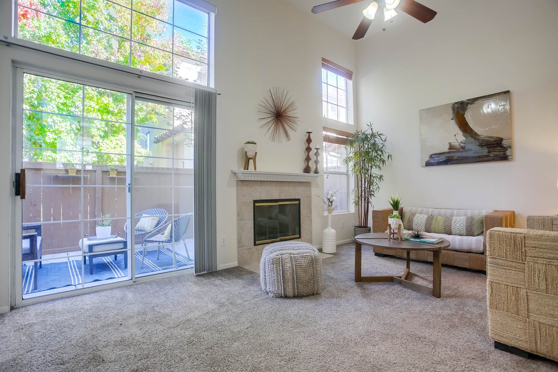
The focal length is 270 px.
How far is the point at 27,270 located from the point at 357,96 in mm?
5629

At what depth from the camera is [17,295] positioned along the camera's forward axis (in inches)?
93.3

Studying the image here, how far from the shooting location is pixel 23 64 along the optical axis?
2.39 m

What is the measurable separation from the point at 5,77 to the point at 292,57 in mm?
3499

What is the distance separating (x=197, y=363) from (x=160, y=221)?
2.04 meters

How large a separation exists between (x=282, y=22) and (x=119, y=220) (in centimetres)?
369

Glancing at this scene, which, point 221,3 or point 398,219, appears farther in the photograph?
point 221,3

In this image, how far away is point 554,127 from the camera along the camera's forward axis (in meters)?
3.38

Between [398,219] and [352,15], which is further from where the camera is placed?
[352,15]

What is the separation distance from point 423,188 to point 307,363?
3.89m

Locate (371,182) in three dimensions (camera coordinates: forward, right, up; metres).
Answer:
(4.91, 1.67, 0.07)

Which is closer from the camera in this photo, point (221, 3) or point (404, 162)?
point (221, 3)

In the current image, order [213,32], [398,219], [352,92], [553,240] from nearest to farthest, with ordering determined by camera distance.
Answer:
[553,240] → [398,219] → [213,32] → [352,92]

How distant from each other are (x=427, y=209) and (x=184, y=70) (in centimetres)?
412

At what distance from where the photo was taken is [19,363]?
1.59m

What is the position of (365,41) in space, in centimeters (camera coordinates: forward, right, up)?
(541, 173, 288)

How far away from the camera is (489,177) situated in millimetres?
3871

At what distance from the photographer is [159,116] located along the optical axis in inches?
128

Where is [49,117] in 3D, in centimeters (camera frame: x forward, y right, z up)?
(258, -218, 65)

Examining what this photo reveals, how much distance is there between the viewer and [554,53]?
3400 millimetres

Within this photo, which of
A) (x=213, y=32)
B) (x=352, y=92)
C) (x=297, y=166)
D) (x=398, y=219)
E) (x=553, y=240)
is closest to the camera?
(x=553, y=240)

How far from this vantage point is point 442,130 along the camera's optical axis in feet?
14.1

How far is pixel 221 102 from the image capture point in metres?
3.57
